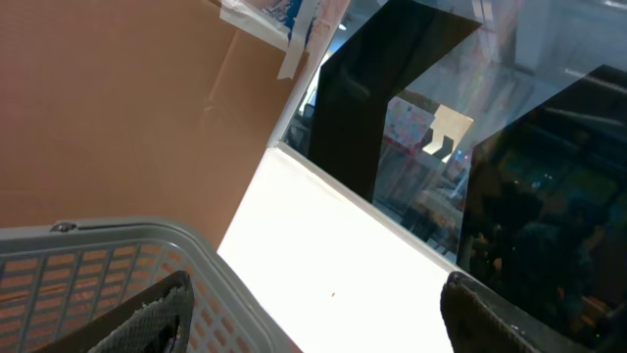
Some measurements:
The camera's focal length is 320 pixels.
how much do we shift the wrist sideways to center the fingers on the grey basket located at (76, 265)
[centimeters]
Answer: Maybe 29.9cm to the left.
